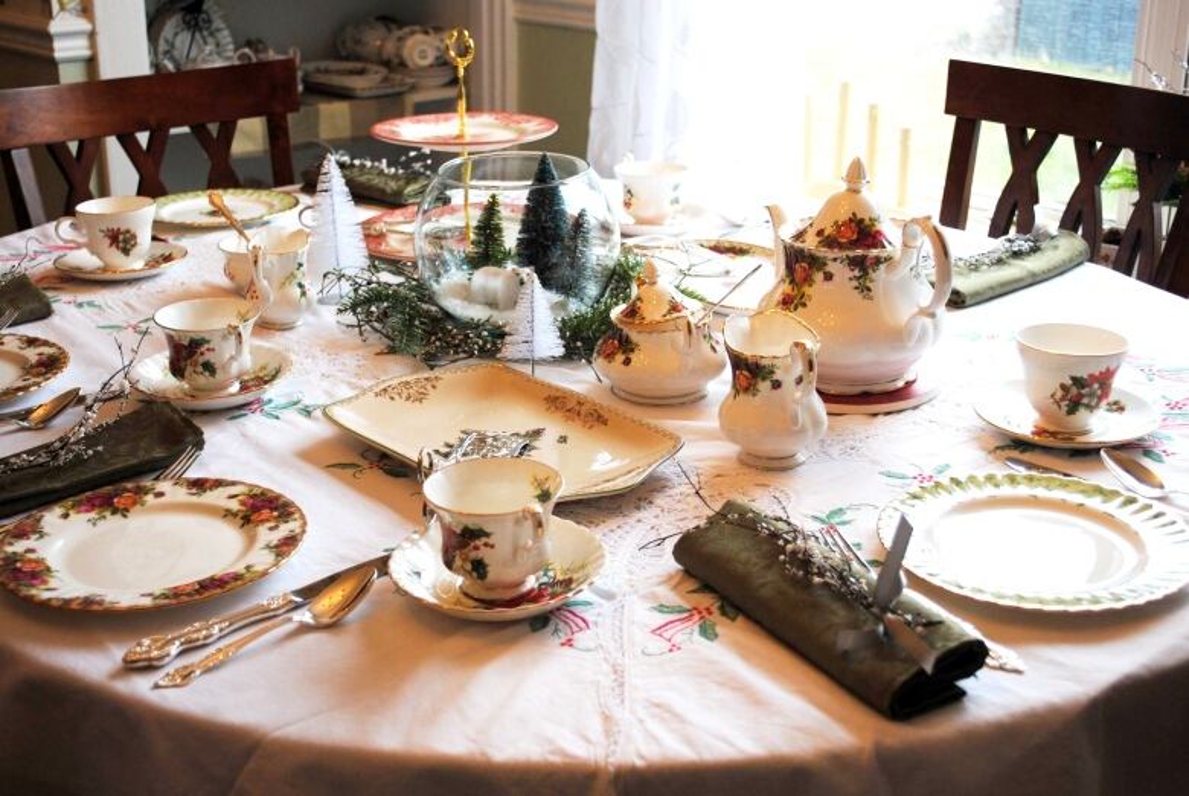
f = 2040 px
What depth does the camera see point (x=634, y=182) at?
roughly 2.20 m

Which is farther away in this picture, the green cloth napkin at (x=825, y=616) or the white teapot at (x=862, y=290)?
the white teapot

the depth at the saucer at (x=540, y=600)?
roughly 1.34 m

